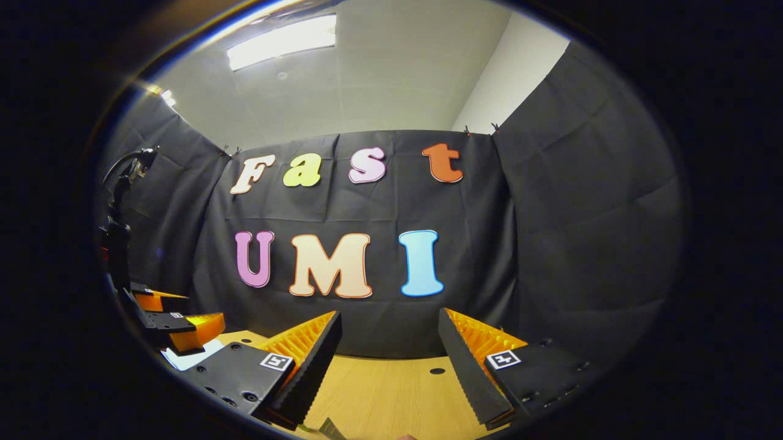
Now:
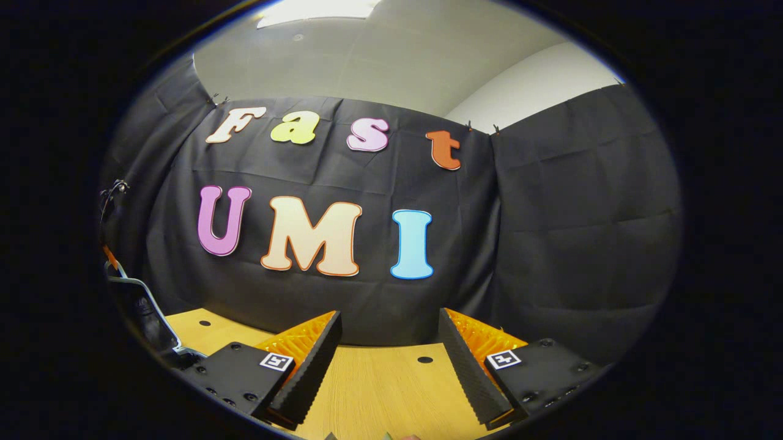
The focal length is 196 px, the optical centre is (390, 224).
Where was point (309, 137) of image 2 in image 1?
[315, 179]
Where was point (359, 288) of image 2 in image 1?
[374, 308]
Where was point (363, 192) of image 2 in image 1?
[369, 221]
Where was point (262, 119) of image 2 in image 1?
[273, 167]
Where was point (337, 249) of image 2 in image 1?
[351, 274]
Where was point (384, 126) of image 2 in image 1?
[380, 153]
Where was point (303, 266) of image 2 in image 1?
[324, 291]
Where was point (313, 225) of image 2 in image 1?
[329, 256]
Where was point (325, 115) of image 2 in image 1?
[326, 154]
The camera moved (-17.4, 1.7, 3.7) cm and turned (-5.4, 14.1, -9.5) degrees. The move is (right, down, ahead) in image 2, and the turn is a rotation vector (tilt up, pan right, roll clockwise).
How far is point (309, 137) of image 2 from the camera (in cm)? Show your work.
In image 1: (315, 179)
Lens distortion: too large to triangulate
Estimated depth ~ 74.3 cm
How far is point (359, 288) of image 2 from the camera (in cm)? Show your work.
In image 1: (374, 308)
Lens distortion: too large to triangulate
Estimated depth ~ 63.5 cm
